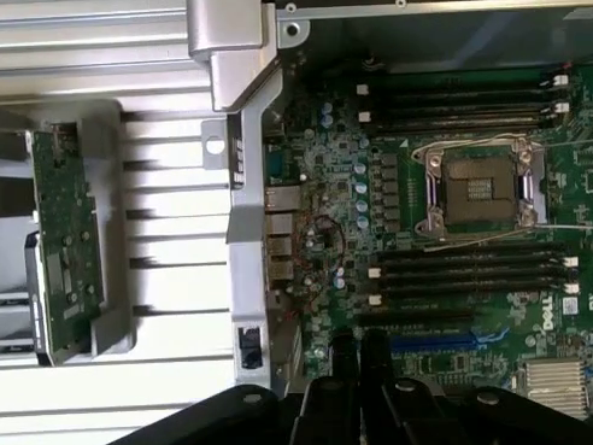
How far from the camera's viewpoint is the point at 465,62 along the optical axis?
0.338m

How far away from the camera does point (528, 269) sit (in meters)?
0.355

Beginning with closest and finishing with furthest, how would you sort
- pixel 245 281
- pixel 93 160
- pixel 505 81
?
pixel 245 281 → pixel 505 81 → pixel 93 160

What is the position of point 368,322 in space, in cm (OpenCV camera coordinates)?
(5.5, 7.7, 36.5)

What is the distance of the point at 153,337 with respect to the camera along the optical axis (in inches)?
15.67

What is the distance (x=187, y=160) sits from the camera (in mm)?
388

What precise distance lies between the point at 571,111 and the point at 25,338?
1.496ft

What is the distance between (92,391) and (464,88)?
1.269 feet

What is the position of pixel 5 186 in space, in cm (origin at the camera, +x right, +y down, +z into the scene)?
(-20.3, -2.6, 34.0)

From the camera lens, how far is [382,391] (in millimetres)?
111

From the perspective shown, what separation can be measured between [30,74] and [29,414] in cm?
28.2

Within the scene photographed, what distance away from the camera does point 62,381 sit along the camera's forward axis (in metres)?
0.405

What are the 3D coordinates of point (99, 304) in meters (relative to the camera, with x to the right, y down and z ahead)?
(-0.152, 0.063, 0.376)

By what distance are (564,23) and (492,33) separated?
0.037 m

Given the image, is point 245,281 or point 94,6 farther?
point 94,6

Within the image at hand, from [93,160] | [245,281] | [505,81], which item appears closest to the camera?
[245,281]

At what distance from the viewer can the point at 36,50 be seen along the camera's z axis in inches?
15.45

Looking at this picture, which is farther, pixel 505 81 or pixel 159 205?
pixel 159 205

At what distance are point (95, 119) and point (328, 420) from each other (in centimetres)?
35.2

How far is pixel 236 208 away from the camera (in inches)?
9.20

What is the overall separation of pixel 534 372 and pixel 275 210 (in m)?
0.234

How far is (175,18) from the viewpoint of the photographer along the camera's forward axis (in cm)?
38.2

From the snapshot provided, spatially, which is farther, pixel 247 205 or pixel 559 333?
pixel 559 333
